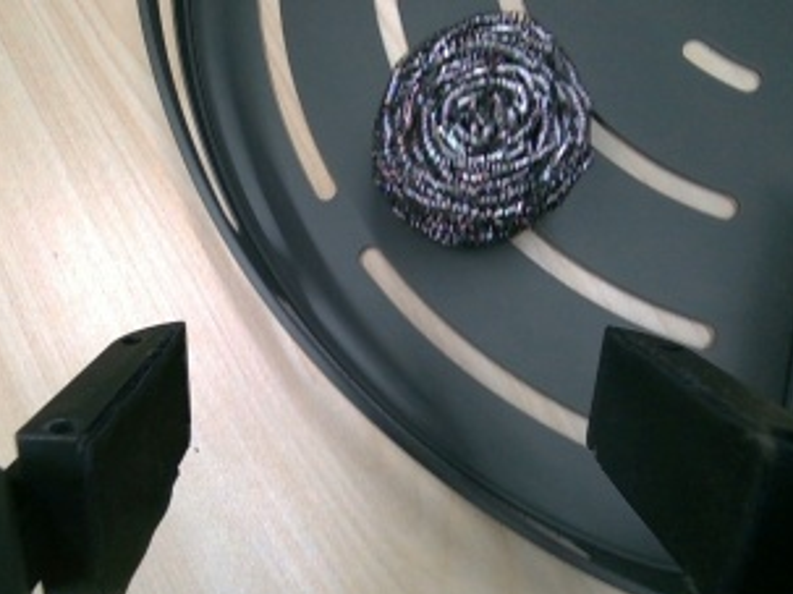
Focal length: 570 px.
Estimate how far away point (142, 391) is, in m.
0.079
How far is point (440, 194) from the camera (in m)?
0.151
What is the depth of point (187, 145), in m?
0.166
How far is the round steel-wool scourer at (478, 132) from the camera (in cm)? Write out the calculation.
Physical span ≈ 5.7 cm
Endpoints: (386, 192), (573, 72)
Apparent span = √((573 − 386)² + (192 − 72)²) = 222 px
Distance from the camera = focal length × physical span / apparent span = 570 × 5.7 / 222 = 14.6 cm
